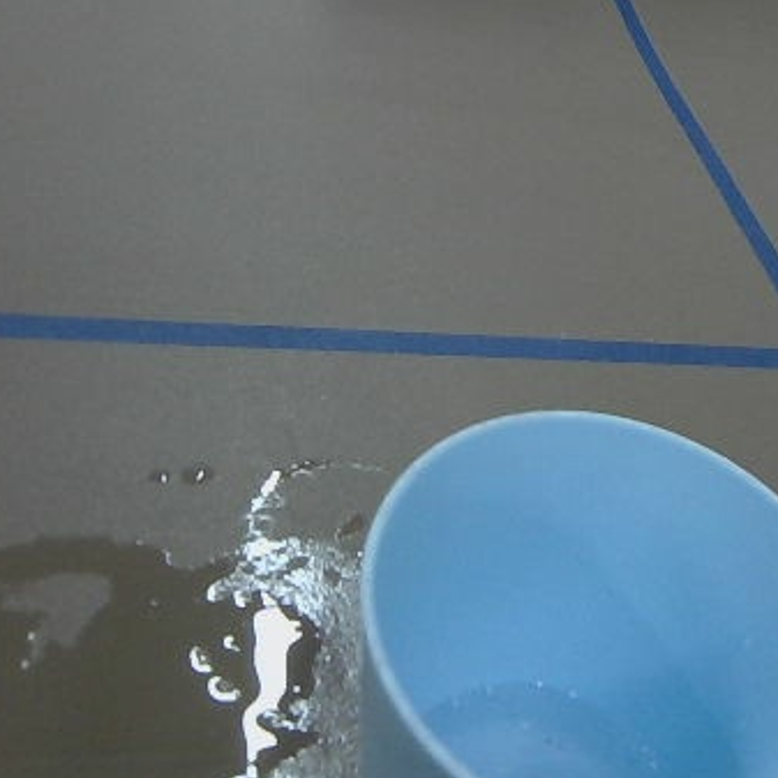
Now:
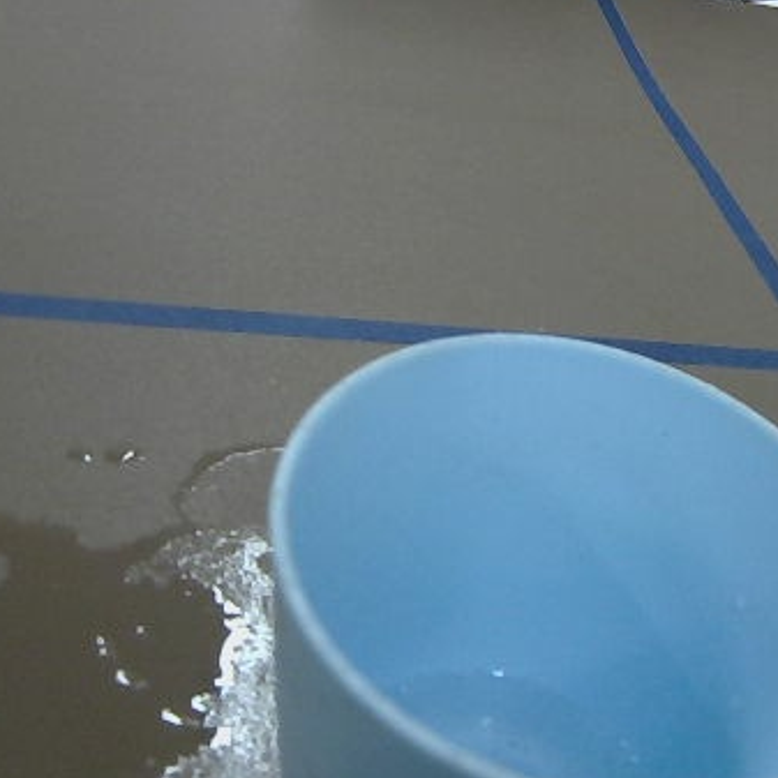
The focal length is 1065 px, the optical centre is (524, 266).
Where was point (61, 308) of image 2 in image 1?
[125, 331]
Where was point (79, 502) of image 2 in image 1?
[163, 523]
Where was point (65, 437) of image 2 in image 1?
[144, 461]
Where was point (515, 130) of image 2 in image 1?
[530, 123]
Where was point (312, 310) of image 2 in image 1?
[353, 324]
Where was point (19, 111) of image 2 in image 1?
[62, 124]
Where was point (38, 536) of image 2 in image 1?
[131, 558]
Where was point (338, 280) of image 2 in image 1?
[374, 292]
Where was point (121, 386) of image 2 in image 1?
[187, 408]
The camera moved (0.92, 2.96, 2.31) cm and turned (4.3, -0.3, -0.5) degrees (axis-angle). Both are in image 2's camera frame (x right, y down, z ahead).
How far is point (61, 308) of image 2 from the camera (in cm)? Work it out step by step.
Same point in image 1: (125, 331)
Lens distortion: small
Corrected for the turn = (125, 331) rotated by (-4.3, 0.3, 0.5) degrees = (128, 408)
Disparity in y = 408 - 308 = 100 px
Pixels from centre = 408 - 266 = 142 px
Depth = (focal length × move down - pixels from centre × move ahead) / disparity = (1065 × 2.96 - 142 × 2.31) / 100 = (3152.4 - 328.02) / 100 = 2824.38 / 100 = 28.2 cm
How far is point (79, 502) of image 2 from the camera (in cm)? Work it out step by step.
Same point in image 1: (163, 523)
Lens distortion: small
Corrected for the turn = (163, 523) rotated by (-4.3, 0.3, 0.5) degrees = (159, 606)
Disparity in y = 606 - 502 = 104 px
Pixels from centre = 606 - 266 = 340 px
Depth = (focal length × move down - pixels from centre × move ahead) / disparity = (1065 × 2.96 - 340 × 2.31) / 104 = (3152.4 - 785.4) / 104 = 2367 / 104 = 22.8 cm
